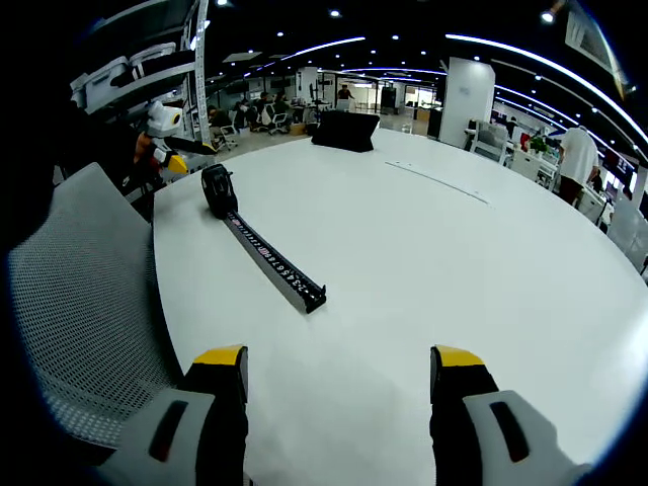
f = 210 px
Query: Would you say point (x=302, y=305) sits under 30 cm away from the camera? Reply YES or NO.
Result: YES
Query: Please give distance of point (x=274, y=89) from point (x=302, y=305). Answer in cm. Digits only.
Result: 668.1
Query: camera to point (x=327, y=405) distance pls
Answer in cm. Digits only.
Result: 13.3
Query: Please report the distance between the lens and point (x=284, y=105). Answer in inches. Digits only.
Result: 167.7
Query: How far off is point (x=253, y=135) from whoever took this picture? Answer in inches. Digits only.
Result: 179.1
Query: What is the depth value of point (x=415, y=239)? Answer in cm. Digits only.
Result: 29.0
